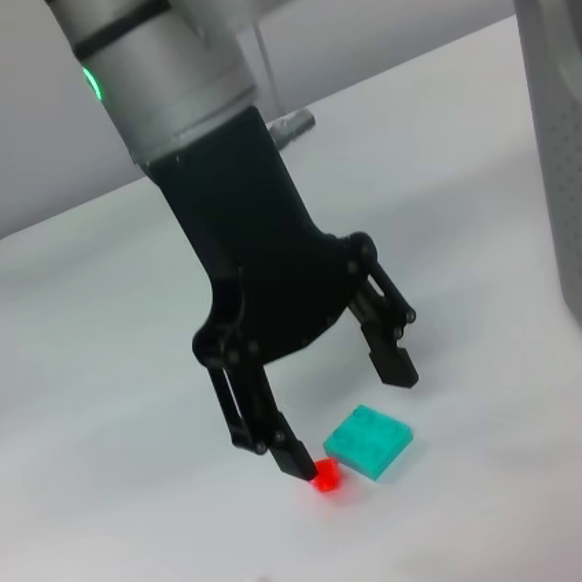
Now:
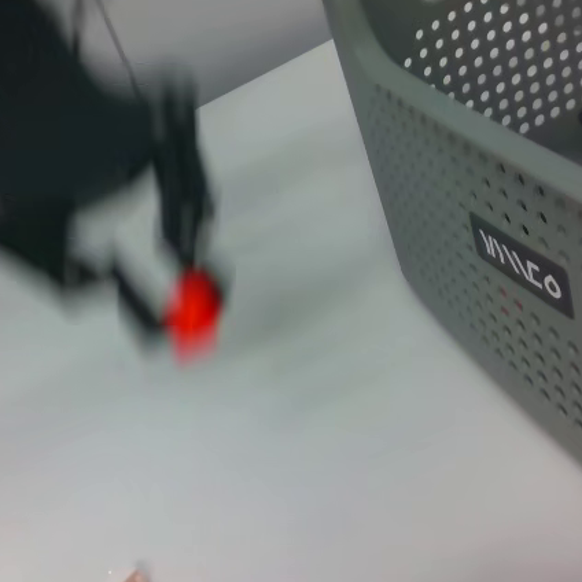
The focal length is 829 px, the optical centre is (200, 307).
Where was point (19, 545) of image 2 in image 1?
[138, 541]
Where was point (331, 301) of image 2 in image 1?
[476, 319]
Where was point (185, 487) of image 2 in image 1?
[313, 504]
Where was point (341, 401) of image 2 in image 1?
[486, 431]
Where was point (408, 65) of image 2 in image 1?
out of view
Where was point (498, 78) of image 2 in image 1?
out of view
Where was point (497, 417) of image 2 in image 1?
out of view
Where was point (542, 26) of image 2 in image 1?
out of view
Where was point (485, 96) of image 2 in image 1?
out of view
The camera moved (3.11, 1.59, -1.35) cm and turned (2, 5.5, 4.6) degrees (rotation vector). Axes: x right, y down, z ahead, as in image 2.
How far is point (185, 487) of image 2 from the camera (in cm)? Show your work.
In image 1: (313, 504)
Lens distortion: small
Corrected for the turn = (313, 504) rotated by (-2, -5.5, -4.6) degrees = (250, 526)
Shift in x = 250 − 185 = 65 px
Pixels from centre = 250 − 200 = 50 px
Depth = (focal length × move right − pixels from centre × move ahead) / shift = (829 × 3.11 − 50 × (-1.35)) / 65 = (2578.19 − (-67.5)) / 65 = 2645.69 / 65 = 40.7 cm
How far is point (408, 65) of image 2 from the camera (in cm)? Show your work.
In image 1: out of view, so can't triangulate
Depth ≈ 43.6 cm
